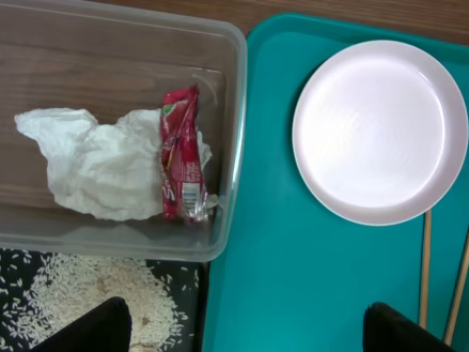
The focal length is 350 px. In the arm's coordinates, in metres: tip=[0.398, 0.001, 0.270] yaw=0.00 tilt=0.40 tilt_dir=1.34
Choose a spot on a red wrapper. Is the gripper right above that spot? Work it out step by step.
Red wrapper: pixel (185, 194)
Spot straight below the gripper: (226, 219)
Error right in the picture ≈ -0.037 m
Error up in the picture ≈ 0.016 m
Picture right, in the arm's axes = (cos(yaw), sin(yaw)) = (cos(0.00), sin(0.00)) = (1.000, 0.000)
Picture up, in the arm's axes = (-sin(yaw), cos(yaw)) = (0.000, 1.000)
Move = error right * picture right + error up * picture up = -0.037 * (1.000, 0.000) + 0.016 * (0.000, 1.000) = (-0.037, 0.016) m
Goal = tip + move = (0.398, 0.001) + (-0.037, 0.016) = (0.361, 0.017) m
Distance to move = sqrt((-0.037)^2 + 0.016^2) = 0.040 m
Lined up (within 0.02 m)? 0.040 >= 0.02, so no
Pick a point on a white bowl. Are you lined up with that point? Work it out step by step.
White bowl: pixel (381, 118)
Spot straight below the gripper: (226, 219)
Error right in the picture ≈ 0.168 m
Error up in the picture ≈ 0.094 m
Picture right, in the arm's axes = (cos(yaw), sin(yaw)) = (cos(0.00), sin(0.00)) = (1.000, 0.000)
Picture up, in the arm's axes = (-sin(yaw), cos(yaw)) = (0.000, 1.000)
Move = error right * picture right + error up * picture up = 0.168 * (1.000, 0.000) + 0.094 * (0.000, 1.000) = (0.168, 0.094) m
Goal = tip + move = (0.398, 0.001) + (0.168, 0.094) = (0.566, 0.095) m
Distance to move = sqrt(0.168^2 + 0.094^2) = 0.193 m
Lined up (within 0.02 m)? 0.193 >= 0.02, so no
